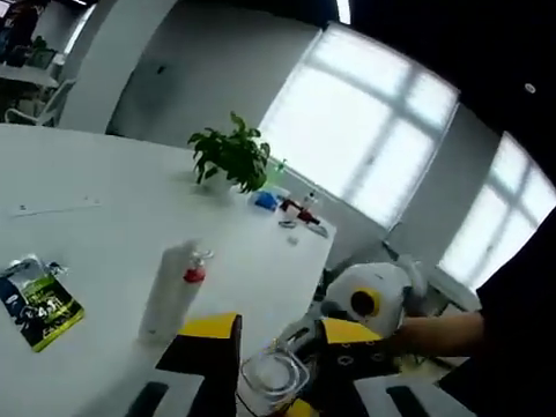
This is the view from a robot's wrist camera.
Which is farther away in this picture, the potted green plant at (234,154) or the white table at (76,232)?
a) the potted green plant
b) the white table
a
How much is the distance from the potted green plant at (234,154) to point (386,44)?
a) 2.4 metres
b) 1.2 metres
a
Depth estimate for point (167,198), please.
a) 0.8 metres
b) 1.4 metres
a
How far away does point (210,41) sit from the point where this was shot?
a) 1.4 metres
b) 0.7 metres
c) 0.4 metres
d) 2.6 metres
d
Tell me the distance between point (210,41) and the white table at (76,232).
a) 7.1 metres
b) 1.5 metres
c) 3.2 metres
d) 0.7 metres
c
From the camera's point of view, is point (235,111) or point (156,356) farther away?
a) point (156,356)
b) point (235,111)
b
